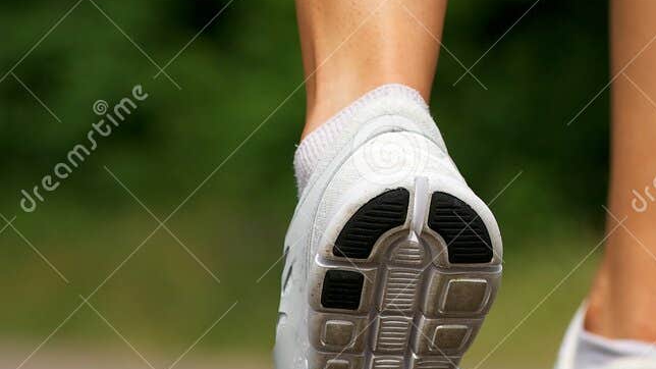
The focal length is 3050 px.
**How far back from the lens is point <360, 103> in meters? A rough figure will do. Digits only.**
1.3

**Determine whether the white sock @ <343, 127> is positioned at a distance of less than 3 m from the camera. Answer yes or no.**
yes

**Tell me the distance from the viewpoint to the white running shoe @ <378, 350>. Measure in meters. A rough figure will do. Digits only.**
1.3

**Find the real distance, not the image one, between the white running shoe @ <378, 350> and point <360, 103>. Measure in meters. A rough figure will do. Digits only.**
0.1

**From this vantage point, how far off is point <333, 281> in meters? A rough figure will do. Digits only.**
1.3

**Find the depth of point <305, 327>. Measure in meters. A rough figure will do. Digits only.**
1.3

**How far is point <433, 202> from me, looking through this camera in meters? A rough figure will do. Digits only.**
1.3

